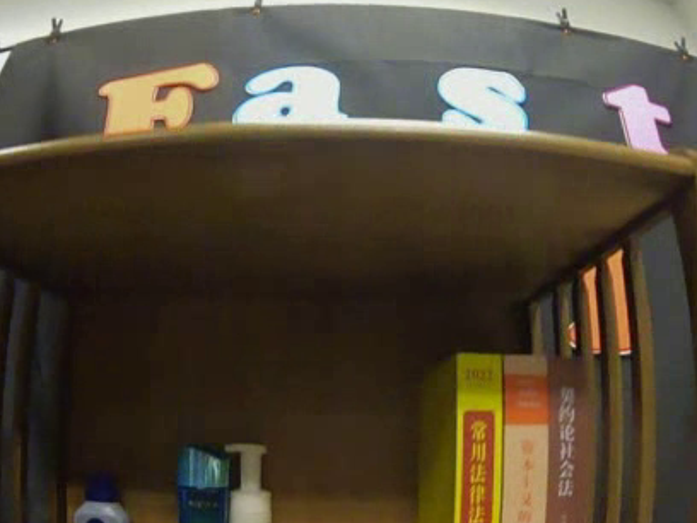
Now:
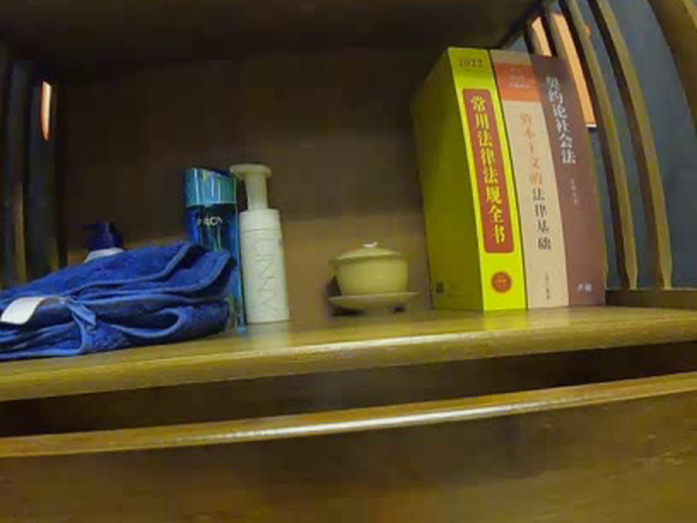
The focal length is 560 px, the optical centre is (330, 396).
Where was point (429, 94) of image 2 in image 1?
[434, 395]
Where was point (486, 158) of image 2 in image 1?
[475, 495]
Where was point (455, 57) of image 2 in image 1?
[463, 366]
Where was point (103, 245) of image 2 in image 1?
[99, 497]
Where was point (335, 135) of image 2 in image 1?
[341, 404]
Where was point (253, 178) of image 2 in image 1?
[248, 457]
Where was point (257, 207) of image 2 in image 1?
[249, 489]
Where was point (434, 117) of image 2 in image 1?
[436, 423]
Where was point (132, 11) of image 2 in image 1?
[137, 255]
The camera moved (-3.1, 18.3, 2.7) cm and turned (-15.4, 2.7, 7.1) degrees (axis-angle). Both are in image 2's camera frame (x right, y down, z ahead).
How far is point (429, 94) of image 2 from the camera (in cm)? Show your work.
Same point in image 1: (434, 395)
Lens distortion: too large to triangulate
Estimated depth ≈ 46.8 cm
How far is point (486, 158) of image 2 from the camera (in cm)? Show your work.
Same point in image 1: (475, 495)
Lens distortion: too large to triangulate
Estimated depth ≈ 41.3 cm
